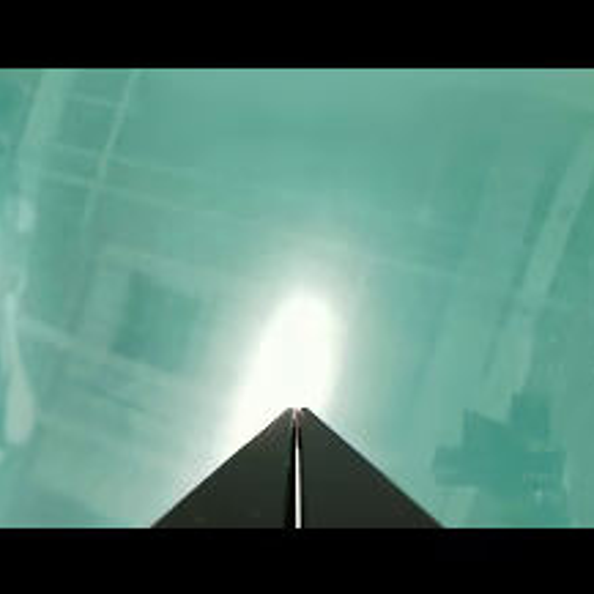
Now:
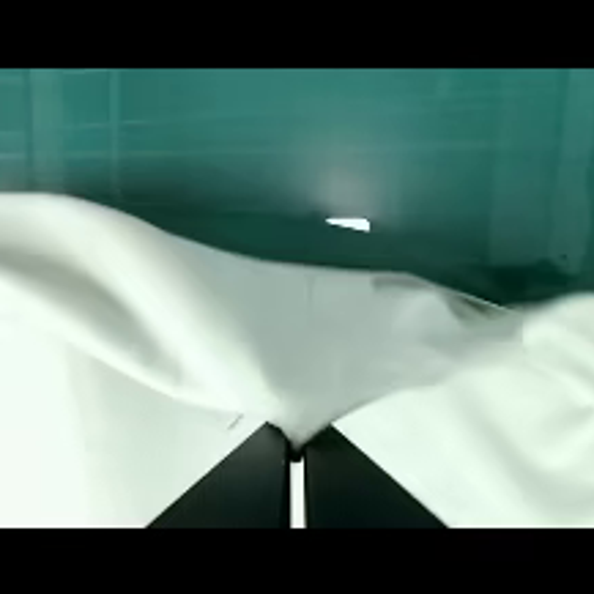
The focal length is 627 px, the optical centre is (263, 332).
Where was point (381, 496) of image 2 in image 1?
on the gripper
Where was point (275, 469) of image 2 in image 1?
on the gripper
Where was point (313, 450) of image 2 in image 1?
on the gripper
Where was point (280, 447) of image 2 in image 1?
on the gripper
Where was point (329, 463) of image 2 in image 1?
on the gripper
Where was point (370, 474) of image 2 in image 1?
on the gripper
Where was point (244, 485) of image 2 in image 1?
on the gripper
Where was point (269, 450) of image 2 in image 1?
on the gripper
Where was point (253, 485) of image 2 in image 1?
on the gripper
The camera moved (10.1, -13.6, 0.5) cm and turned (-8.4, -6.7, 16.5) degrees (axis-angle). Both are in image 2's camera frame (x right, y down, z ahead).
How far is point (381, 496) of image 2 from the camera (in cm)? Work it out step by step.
Same point in image 1: it moves with the camera, so can't triangulate
Estimated depth: about 11.4 cm
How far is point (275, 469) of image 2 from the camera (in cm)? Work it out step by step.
Same point in image 1: it moves with the camera, so can't triangulate
Estimated depth: about 12.9 cm
